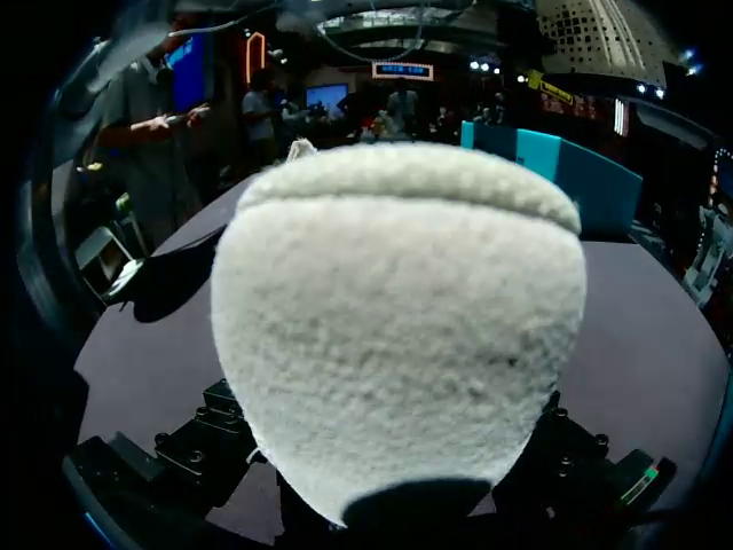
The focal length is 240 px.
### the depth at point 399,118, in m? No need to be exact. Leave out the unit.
2.3

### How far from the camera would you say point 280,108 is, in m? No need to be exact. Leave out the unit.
2.1

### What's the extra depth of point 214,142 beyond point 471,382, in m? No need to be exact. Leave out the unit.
2.4

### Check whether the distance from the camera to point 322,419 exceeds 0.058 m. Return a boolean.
False

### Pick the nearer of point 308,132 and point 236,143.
point 308,132

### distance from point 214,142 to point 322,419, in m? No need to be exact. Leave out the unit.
4.0

